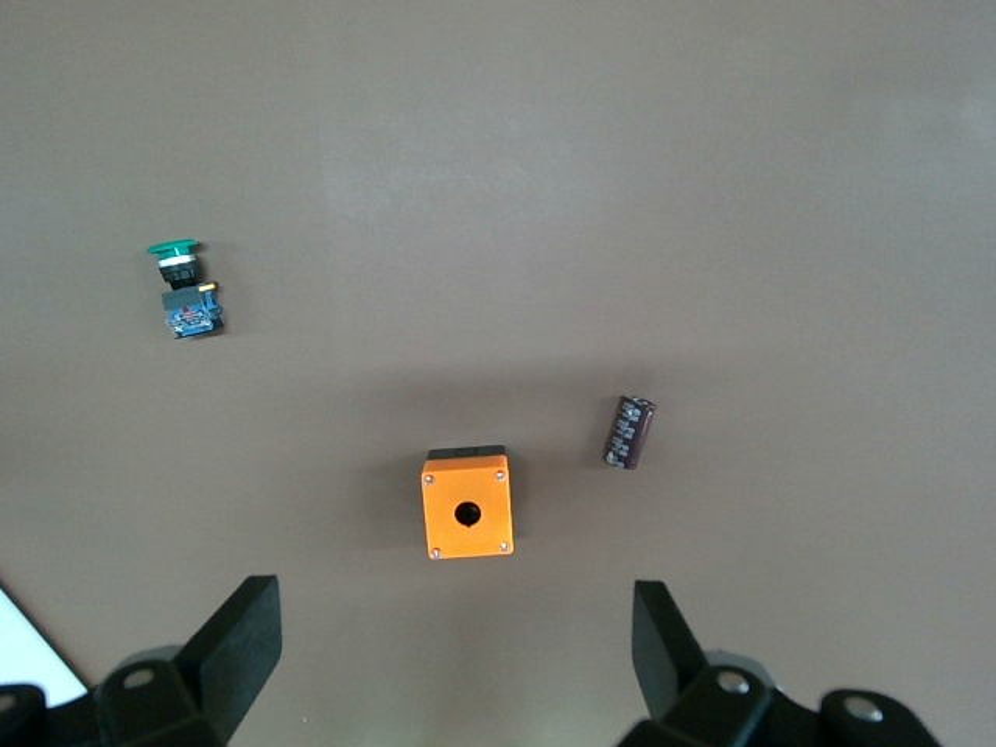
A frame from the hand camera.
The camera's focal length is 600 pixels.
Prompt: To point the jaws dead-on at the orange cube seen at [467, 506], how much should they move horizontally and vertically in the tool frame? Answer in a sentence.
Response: Shift 16 mm to the left and 94 mm down.

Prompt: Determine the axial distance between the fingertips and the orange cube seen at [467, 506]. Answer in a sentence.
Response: It's 348 mm.

